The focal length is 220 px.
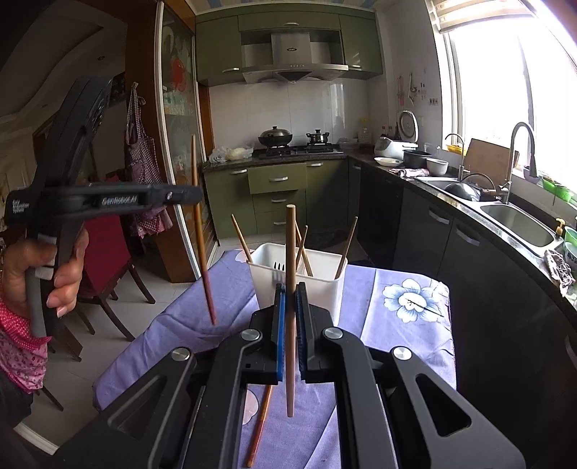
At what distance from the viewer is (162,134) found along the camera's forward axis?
3.501 feet

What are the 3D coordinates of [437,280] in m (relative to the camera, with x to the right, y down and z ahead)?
(0.674, 0.188, 0.817)

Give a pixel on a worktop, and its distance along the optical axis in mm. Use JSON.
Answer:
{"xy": [399, 328], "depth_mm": 363}

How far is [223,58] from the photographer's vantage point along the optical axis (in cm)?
144.4

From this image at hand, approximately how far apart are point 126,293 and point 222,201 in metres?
1.229

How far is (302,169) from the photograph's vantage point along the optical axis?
1.742 metres

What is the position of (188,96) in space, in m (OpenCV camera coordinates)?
(-0.816, -1.175, 1.440)

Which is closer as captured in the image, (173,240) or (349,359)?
(349,359)

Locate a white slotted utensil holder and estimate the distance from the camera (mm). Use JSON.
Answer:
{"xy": [326, 285], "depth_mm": 283}

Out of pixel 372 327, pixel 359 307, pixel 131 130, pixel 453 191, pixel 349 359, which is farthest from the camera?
pixel 131 130

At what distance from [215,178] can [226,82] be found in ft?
3.515

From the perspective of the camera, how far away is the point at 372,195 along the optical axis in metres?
1.451

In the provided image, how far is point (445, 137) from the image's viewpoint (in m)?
1.111

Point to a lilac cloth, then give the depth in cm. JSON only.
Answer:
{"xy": [364, 285], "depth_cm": 48.6}

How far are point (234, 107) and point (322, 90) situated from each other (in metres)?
0.950

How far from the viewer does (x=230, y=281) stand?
1.793ft

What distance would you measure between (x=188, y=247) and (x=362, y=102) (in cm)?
229.4

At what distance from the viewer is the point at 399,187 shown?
1084 millimetres

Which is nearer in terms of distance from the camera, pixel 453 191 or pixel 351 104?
pixel 453 191

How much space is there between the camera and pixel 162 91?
3.370 ft
